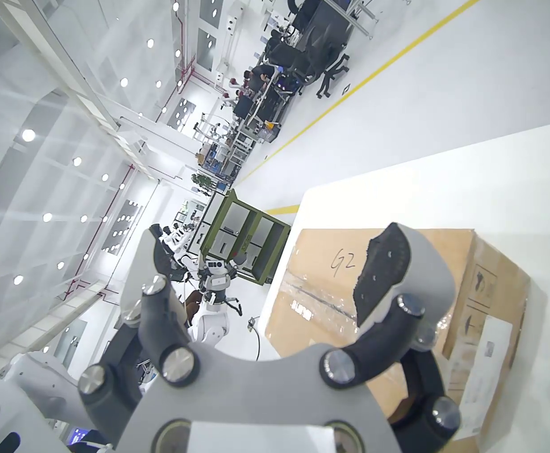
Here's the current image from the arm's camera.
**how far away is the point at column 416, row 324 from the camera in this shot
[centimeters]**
6.5 cm

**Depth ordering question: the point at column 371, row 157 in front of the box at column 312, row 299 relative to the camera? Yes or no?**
no

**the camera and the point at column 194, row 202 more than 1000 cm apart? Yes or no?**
no

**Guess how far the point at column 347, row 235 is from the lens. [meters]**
0.339 m

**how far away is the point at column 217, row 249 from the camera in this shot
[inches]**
89.1 in

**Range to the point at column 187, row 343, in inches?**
2.7 in

